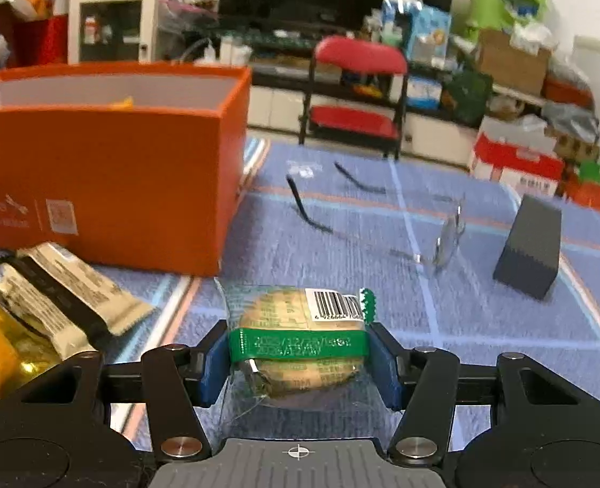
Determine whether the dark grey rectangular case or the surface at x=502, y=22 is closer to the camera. The dark grey rectangular case.
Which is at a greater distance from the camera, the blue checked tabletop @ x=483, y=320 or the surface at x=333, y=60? The surface at x=333, y=60.
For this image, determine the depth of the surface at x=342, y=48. 117.3 centimeters.
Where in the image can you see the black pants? Black pants not visible.
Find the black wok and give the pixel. No black wok in this image.
